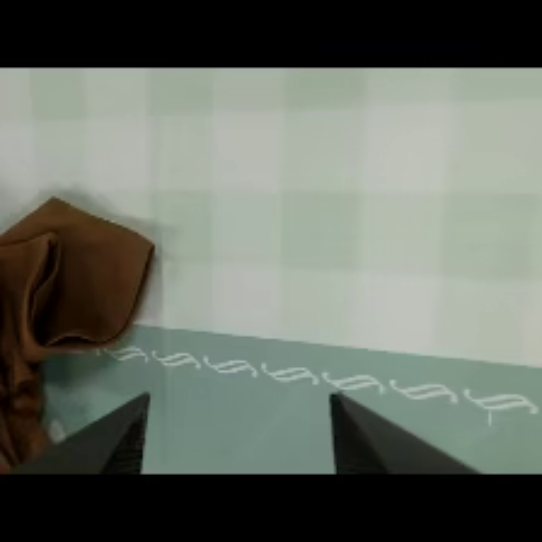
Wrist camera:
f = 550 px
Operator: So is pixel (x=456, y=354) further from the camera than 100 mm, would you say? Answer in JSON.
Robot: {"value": true}
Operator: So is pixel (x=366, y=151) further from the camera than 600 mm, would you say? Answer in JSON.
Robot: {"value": false}
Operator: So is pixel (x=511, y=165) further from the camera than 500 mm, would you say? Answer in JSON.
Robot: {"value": false}
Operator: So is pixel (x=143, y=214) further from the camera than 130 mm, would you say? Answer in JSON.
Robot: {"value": true}
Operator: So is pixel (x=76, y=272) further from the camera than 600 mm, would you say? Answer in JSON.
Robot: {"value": false}
